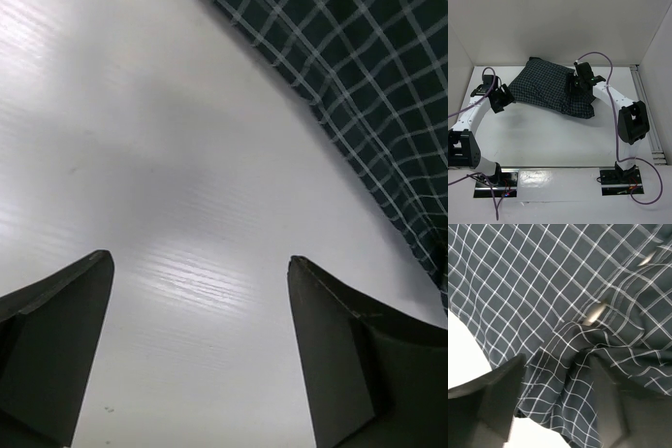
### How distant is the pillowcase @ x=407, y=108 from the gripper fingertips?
roughly 16.1 centimeters

